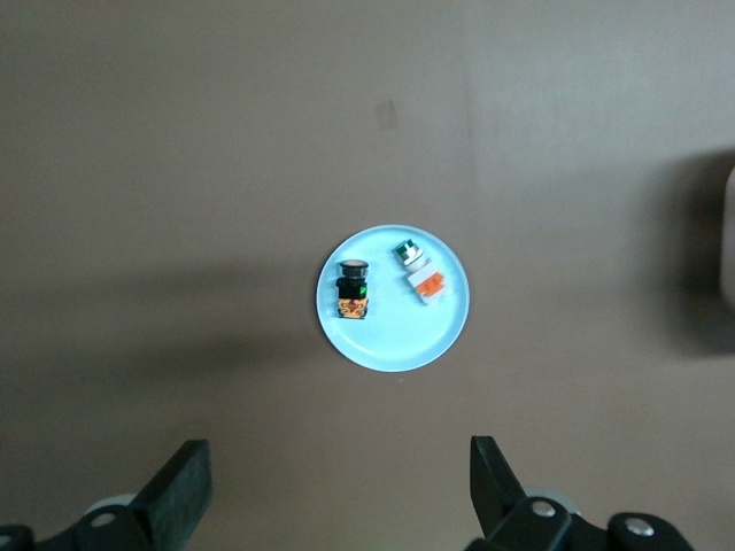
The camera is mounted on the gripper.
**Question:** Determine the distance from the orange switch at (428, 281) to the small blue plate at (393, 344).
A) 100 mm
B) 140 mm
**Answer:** A) 100 mm

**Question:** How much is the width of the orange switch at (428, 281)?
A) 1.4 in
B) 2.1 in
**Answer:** A) 1.4 in

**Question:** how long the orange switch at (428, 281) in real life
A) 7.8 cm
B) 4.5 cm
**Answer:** A) 7.8 cm

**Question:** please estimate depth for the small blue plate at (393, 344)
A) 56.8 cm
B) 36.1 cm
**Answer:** A) 56.8 cm

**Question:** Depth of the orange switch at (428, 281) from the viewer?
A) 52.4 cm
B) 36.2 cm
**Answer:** A) 52.4 cm

